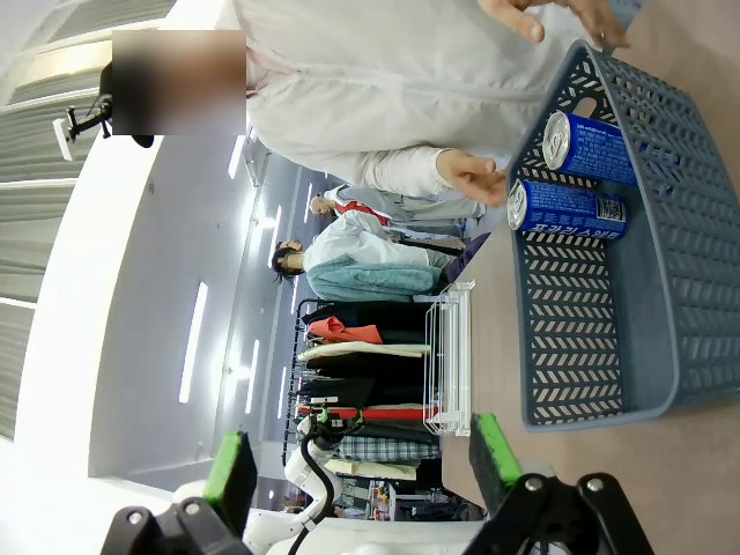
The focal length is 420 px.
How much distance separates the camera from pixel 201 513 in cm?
9.0

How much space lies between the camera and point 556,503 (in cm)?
9.0

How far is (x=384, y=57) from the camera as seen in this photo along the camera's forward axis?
539mm

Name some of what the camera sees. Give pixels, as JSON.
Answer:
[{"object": "basket", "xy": [554, 334]}]

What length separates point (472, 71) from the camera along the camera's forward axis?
1.769ft

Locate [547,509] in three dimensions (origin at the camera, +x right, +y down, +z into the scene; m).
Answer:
(0.046, 0.054, 0.088)

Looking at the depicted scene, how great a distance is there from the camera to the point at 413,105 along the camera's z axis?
0.584 m

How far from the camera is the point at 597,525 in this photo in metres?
0.078

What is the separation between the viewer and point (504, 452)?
0.117 meters

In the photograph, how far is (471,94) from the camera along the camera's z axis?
565 millimetres

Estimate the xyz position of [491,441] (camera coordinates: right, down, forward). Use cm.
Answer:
(4.1, 4.8, 12.4)
